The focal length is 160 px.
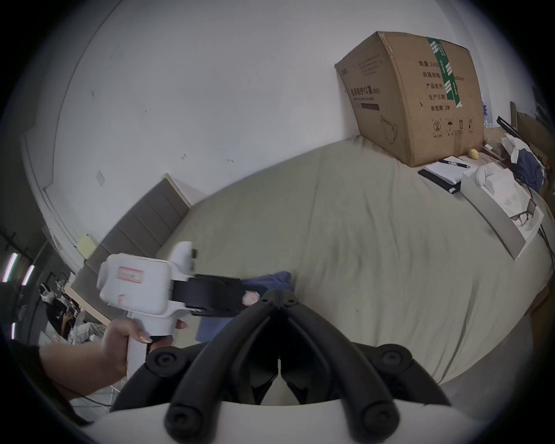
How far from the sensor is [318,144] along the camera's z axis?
1013 millimetres

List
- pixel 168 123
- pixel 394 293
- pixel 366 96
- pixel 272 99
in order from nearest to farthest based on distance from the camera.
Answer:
pixel 394 293, pixel 366 96, pixel 272 99, pixel 168 123

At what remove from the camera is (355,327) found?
0.224 meters

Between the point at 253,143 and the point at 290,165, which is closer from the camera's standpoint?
the point at 290,165

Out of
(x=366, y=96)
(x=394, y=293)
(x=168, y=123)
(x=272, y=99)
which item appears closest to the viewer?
(x=394, y=293)

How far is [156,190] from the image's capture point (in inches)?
41.67

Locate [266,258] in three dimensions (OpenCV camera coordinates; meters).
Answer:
(-0.029, 0.101, 0.448)

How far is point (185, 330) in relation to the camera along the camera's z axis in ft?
1.197

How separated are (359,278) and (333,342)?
0.283 meters

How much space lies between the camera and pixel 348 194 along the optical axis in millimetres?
500

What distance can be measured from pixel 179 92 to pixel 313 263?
4.411 ft

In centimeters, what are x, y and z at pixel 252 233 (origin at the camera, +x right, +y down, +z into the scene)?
(-8.8, 3.9, 57.5)

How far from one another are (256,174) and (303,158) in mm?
345

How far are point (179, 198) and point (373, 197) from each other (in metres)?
1.427

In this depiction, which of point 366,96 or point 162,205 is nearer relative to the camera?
point 366,96

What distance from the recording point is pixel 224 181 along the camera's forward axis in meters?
1.245

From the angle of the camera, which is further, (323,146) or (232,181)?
(232,181)

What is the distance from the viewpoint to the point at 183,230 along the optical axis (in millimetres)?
982

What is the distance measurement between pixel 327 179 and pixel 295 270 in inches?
15.96

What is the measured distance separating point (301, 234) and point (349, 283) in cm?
20.2

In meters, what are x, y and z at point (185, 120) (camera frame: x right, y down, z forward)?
(-0.671, -0.745, 0.925)

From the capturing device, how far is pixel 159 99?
793mm

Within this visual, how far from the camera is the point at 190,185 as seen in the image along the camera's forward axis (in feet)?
4.190
